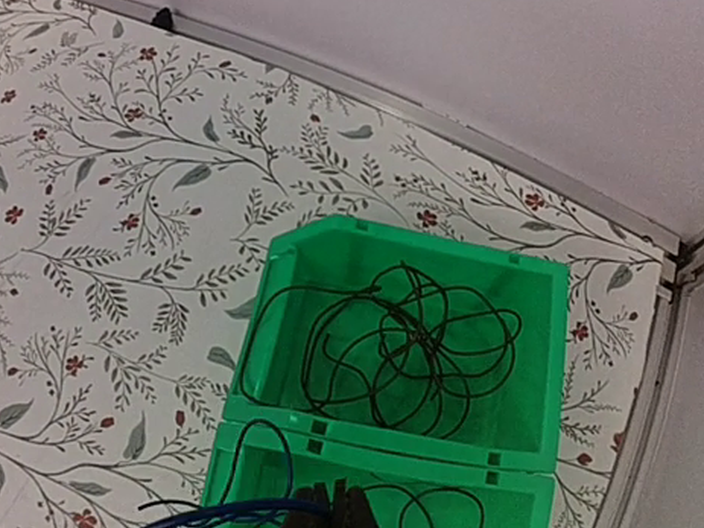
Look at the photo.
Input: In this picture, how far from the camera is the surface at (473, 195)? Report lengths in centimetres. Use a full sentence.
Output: Measured from the camera, the surface at (473, 195) is 39 centimetres away.
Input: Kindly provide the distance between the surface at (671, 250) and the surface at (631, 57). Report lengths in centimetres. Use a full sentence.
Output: The actual distance between the surface at (671, 250) and the surface at (631, 57) is close to 19 centimetres.
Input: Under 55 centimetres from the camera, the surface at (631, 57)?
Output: Yes.
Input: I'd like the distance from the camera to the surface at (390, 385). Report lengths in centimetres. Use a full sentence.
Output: Seen from the camera, the surface at (390, 385) lies at a depth of 33 centimetres.
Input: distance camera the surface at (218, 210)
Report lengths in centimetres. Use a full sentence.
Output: The estimated depth of the surface at (218, 210) from the camera is 37 centimetres.
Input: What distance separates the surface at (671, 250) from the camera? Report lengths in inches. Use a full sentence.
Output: The distance between the lens and the surface at (671, 250) is 16 inches.
